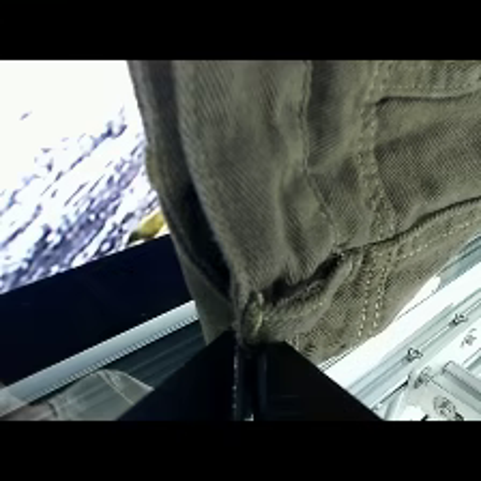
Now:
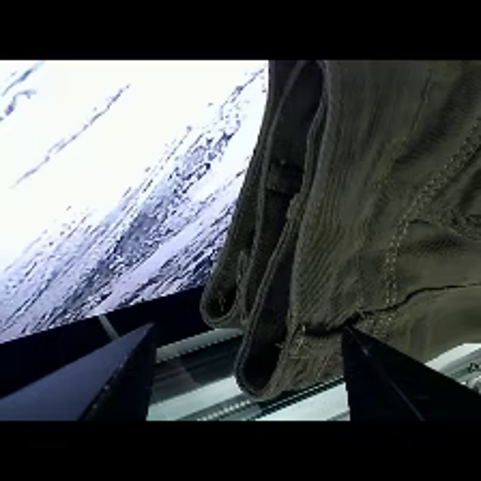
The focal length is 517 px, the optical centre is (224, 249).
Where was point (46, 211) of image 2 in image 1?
out of view
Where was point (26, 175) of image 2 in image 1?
out of view
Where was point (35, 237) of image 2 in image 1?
out of view
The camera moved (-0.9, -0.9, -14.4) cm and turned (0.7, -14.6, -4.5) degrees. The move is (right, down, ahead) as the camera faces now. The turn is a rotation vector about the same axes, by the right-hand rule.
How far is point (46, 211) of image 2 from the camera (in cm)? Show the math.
In image 1: out of view, so can't triangulate
Depth by eye ≈ 26.6 cm
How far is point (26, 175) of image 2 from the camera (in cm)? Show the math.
In image 1: out of view, so can't triangulate
Depth by eye ≈ 25.3 cm
